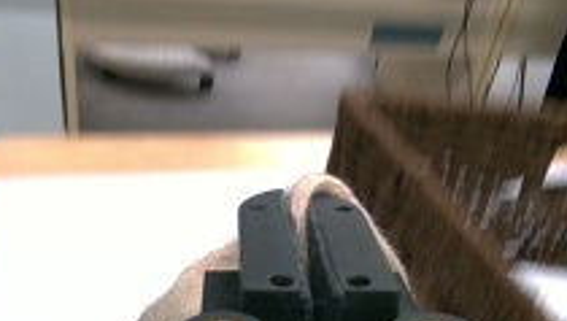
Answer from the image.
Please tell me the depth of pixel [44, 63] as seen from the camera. 1.39 m
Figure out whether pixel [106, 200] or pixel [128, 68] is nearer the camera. pixel [106, 200]
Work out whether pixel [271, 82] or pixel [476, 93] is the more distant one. pixel [271, 82]
